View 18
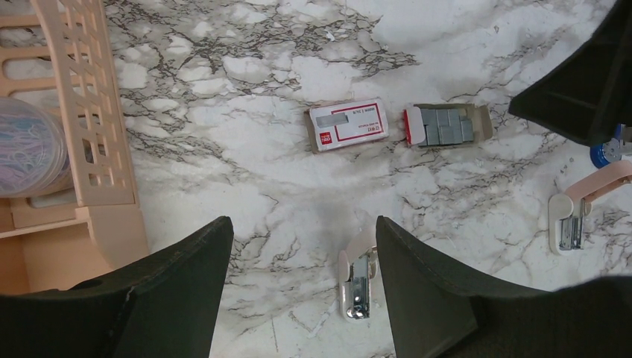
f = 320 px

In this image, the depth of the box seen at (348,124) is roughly 11.0 inches.
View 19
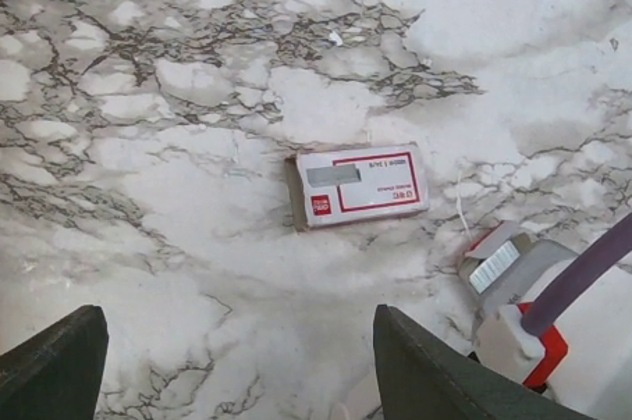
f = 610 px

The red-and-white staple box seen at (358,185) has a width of 1.5 inches.
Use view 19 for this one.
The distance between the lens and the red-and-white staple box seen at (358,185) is 12.0 inches.
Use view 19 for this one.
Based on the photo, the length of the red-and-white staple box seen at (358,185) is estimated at 2.8 inches.
